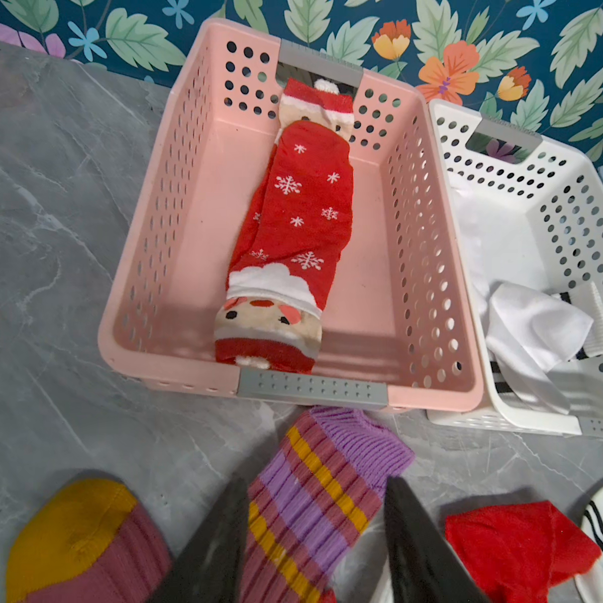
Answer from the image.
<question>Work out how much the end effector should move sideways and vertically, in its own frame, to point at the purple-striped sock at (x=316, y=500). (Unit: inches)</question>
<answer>left 0.2; down 4.6</answer>
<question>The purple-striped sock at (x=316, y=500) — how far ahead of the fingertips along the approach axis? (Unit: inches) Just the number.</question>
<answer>3.1</answer>
